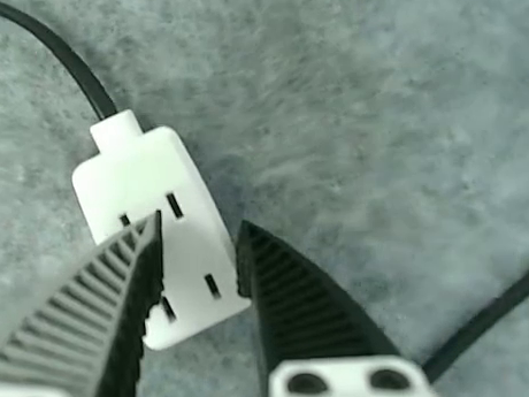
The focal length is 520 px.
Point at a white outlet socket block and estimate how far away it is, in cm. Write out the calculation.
Location: (143, 173)
Opposite edges: (104, 121), (206, 327)
Apparent span = sqrt((206 - 104)^2 + (327 - 121)^2) = 230 px
True span ≈ 5.6 cm
Depth = focal length * true span / apparent span = 520 * 5.6 / 230 = 12.7 cm
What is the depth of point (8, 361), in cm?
7.9
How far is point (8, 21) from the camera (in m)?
0.13
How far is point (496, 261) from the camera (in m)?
0.15
